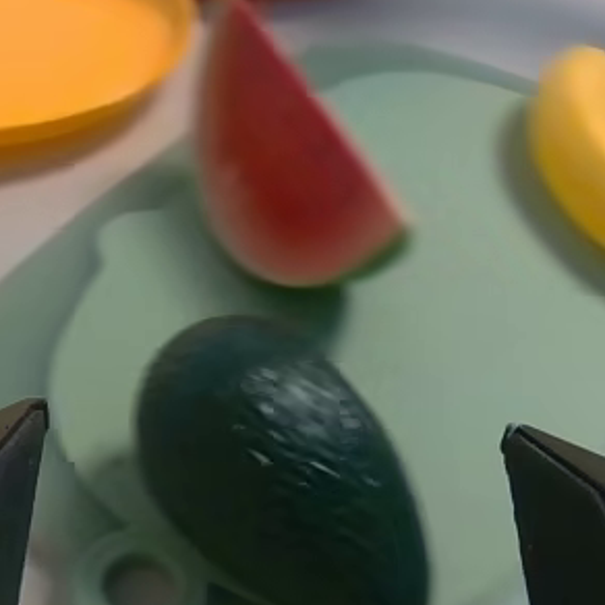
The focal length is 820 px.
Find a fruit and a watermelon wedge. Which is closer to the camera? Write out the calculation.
Fruit: at (270, 463), depth ≈ 18.2 cm
Watermelon wedge: at (301, 210), depth ≈ 25.2 cm
Compare the depths: 18.2 < 25.2
Closer: fruit
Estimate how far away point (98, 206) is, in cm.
32.5
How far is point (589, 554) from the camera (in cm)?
9.9
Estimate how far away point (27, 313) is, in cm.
28.8
